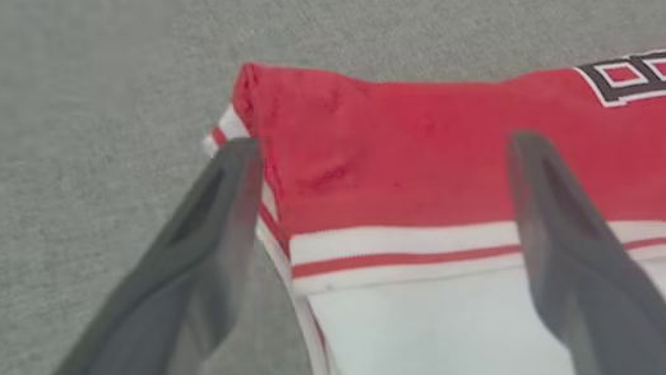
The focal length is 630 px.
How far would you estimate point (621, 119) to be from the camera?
238mm

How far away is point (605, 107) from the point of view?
240 millimetres

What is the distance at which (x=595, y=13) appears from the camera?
0.28m

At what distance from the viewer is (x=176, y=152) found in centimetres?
22.7

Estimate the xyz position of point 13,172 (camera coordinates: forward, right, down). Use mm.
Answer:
(220, -103, -6)

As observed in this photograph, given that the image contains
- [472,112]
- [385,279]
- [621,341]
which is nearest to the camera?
[621,341]

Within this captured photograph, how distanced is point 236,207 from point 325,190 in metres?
0.11

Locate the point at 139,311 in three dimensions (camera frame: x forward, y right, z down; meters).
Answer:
(0.075, -0.021, 0.014)

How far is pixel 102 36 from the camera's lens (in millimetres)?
254

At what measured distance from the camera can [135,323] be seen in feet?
0.24

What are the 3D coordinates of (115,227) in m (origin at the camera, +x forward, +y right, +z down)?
(0.212, -0.067, 0.012)

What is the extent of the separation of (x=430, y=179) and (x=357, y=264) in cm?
3.8

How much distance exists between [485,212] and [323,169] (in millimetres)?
56

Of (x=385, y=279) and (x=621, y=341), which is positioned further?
(x=385, y=279)

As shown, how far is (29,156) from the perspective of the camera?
22.3cm

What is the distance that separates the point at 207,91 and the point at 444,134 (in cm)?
9.1

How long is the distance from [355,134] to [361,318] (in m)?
0.06

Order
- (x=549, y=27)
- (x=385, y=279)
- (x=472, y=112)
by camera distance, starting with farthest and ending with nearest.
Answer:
1. (x=549, y=27)
2. (x=472, y=112)
3. (x=385, y=279)

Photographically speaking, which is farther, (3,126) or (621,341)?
(3,126)

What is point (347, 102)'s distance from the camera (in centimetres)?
21.0

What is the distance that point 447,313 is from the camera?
195 millimetres

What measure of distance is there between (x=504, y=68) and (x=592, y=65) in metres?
0.04

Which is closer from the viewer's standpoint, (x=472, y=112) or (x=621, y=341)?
(x=621, y=341)
